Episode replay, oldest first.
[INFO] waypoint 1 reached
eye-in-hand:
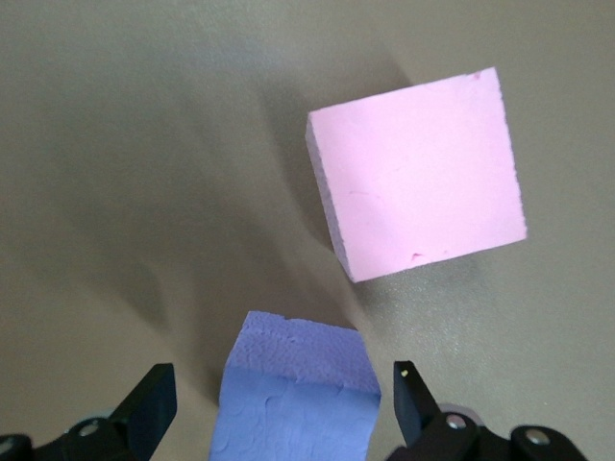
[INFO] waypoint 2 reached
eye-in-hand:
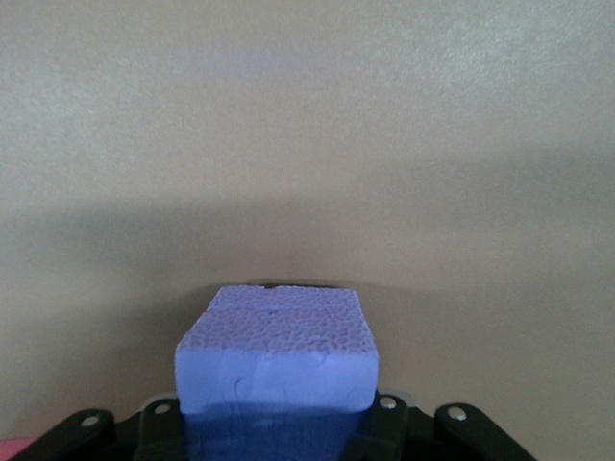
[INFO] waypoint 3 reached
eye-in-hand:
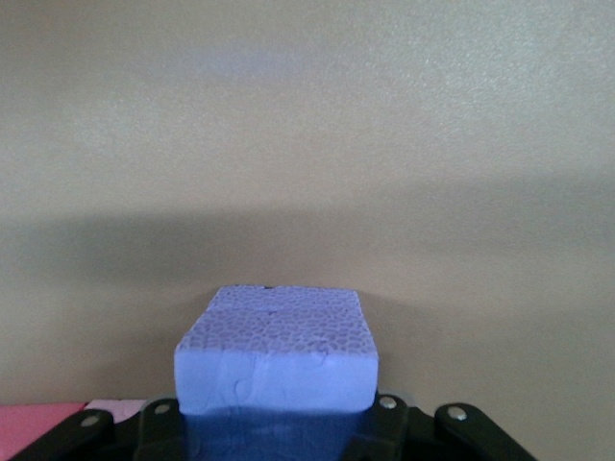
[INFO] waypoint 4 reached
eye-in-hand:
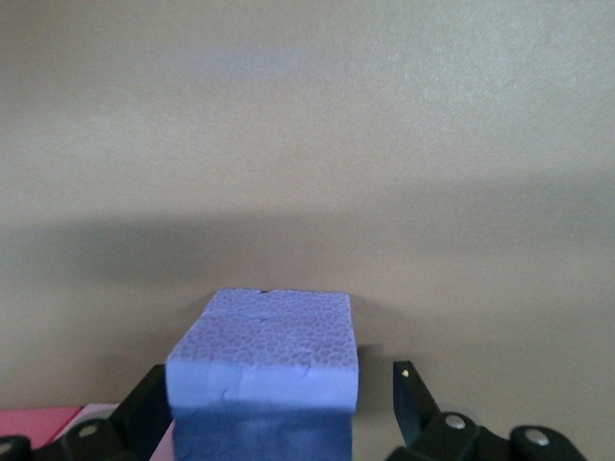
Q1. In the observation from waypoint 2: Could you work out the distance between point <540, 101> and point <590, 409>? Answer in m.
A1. 0.151

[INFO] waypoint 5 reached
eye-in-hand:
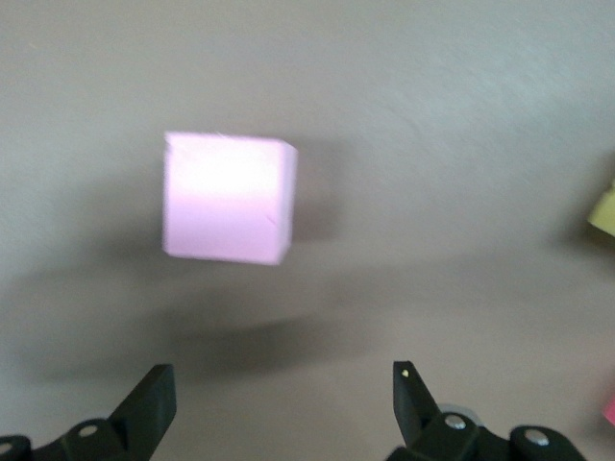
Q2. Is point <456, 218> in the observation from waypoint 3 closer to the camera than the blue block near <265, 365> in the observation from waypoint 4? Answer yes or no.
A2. no

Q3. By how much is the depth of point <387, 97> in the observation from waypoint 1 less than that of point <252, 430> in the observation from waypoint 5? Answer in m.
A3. 0.152

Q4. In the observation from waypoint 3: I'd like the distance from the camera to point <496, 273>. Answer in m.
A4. 0.153

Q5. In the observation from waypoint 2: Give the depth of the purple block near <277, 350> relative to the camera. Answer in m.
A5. 0.101

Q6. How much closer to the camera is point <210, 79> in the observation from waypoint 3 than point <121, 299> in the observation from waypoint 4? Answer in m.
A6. 0.023

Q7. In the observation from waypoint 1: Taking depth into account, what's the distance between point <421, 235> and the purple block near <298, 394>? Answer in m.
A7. 0.070

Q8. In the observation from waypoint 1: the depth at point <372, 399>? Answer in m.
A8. 0.130

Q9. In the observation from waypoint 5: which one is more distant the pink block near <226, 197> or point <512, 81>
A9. point <512, 81>

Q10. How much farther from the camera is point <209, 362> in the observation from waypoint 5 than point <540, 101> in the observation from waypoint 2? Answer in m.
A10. 0.114

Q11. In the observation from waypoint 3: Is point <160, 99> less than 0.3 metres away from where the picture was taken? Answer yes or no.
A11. yes

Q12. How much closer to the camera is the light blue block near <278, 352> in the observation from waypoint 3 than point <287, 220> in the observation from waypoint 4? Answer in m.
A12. 0.054

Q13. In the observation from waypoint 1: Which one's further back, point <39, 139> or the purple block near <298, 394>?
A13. point <39, 139>

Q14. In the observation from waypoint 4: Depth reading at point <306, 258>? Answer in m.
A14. 0.157

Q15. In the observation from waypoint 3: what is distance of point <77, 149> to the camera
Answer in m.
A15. 0.152

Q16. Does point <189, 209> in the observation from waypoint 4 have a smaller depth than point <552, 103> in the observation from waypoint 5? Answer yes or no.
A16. yes

